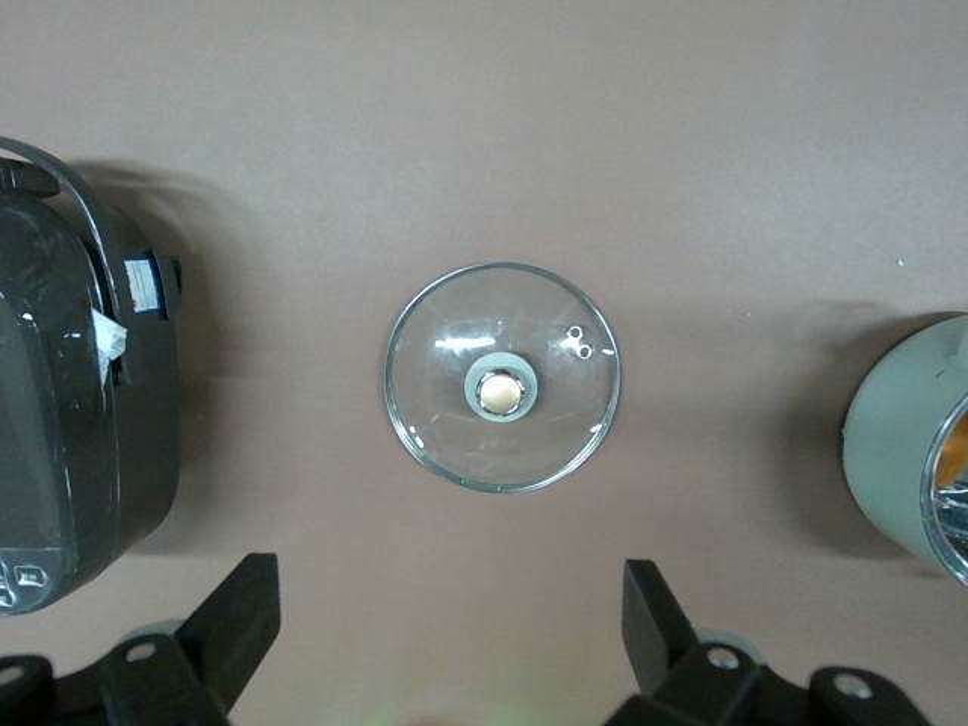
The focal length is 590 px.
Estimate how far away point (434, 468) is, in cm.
62.3
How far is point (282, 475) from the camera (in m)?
0.633
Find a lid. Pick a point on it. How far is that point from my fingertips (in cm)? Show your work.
Where the fingertips would meet: at (451, 591), depth: about 16.4 cm
Lid: at (504, 395), depth: about 54.1 cm
Forward = object depth - fingertip depth = 54.1 - 16.4 = 37.7 cm
Right of the fingertips: about 2.5 cm
Down from the fingertips: about -3.8 cm
Distance = sqrt(forward^2 + right^2 + down^2) = sqrt(37.7^2 + 2.5^2 + (-3.8)^2) = 38.0 cm
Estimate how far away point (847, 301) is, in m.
0.578
